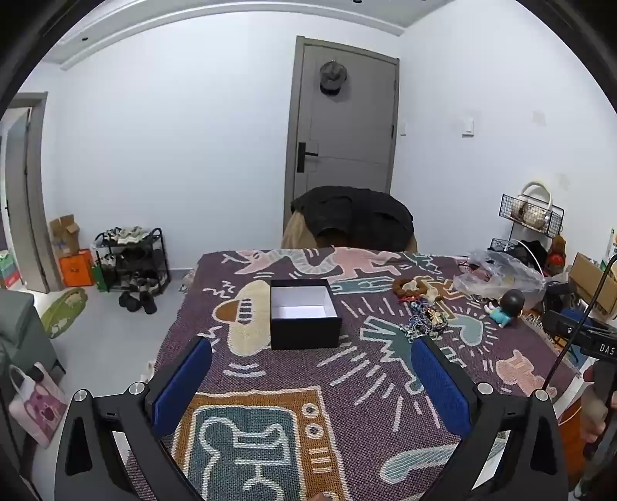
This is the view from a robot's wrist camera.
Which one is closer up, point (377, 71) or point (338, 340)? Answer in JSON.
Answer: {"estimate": "point (338, 340)"}
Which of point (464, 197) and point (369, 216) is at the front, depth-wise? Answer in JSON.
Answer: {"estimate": "point (369, 216)"}
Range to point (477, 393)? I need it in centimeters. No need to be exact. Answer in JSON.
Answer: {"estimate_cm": 6}
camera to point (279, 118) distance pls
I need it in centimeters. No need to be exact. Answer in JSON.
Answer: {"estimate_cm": 149}
